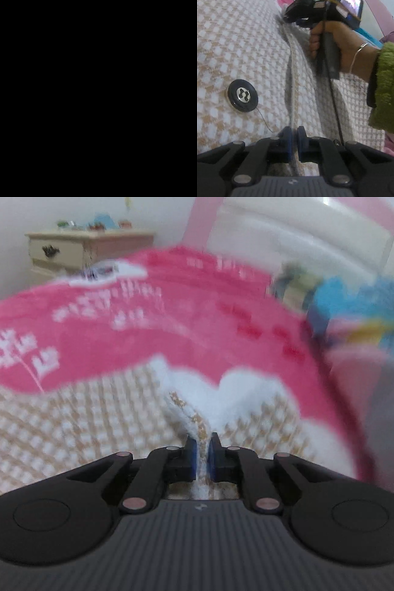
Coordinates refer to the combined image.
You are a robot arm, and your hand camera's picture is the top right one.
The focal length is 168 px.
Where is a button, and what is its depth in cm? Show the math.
Location: (242, 98)
Edges: (232, 81), (252, 110)
Size in pixels = √((252 - 232)² + (110 - 81)²) = 35 px
True size ≈ 2.8 cm
Depth = focal length · true size / size in pixels = 168 · 2.8 / 35 = 13.4 cm
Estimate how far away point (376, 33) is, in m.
1.148
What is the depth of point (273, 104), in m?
0.162
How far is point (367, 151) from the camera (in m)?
0.080
